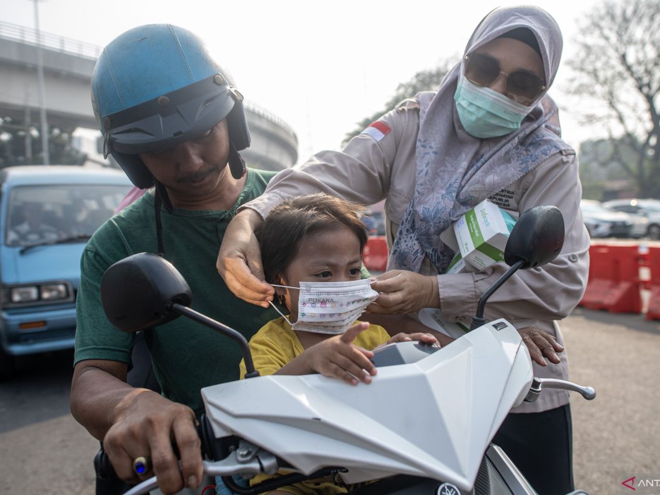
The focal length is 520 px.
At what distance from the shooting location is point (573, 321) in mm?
7360

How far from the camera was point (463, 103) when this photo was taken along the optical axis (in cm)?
198

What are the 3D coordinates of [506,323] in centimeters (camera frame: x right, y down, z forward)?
(45, 20, 133)

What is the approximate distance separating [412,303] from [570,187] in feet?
2.25

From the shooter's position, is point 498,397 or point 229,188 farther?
point 229,188

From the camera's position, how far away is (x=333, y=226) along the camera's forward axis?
1.66 meters

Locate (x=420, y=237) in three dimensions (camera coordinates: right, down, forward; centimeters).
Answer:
(33, -4, 188)

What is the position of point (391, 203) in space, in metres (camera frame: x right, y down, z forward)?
(0.24, -0.18, 2.05)

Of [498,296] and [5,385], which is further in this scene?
[5,385]

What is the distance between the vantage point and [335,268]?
160 centimetres

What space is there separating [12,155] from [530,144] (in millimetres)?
46195

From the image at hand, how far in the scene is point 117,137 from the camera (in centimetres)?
164

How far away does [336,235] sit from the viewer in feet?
5.40

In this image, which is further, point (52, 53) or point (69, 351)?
point (52, 53)

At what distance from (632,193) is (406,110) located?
61358 mm

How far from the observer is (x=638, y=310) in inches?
298

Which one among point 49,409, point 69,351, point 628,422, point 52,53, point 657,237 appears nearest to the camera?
point 628,422

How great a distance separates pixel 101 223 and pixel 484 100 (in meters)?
4.86

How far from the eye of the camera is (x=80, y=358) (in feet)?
5.07

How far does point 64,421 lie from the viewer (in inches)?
178

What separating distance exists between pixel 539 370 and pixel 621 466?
6.95 feet

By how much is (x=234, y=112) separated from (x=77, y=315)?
2.93 feet

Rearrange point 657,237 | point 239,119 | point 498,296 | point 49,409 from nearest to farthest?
point 498,296, point 239,119, point 49,409, point 657,237
